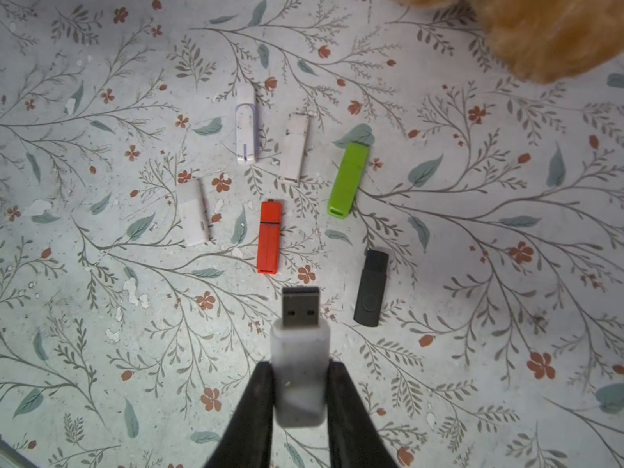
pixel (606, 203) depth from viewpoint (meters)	0.204
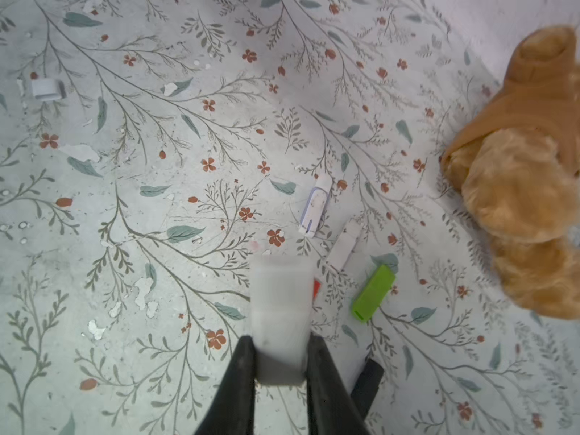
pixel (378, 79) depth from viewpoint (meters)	0.322
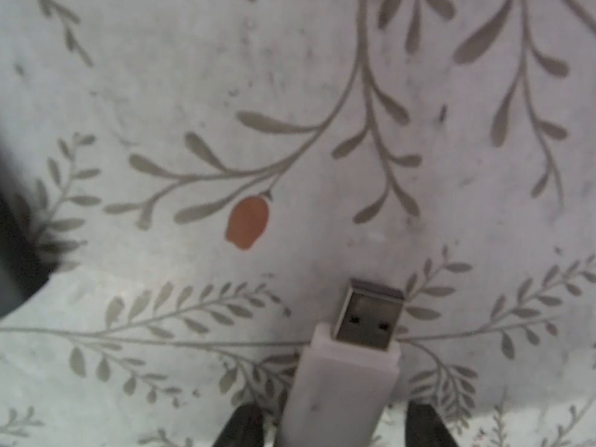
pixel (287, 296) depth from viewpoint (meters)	0.087
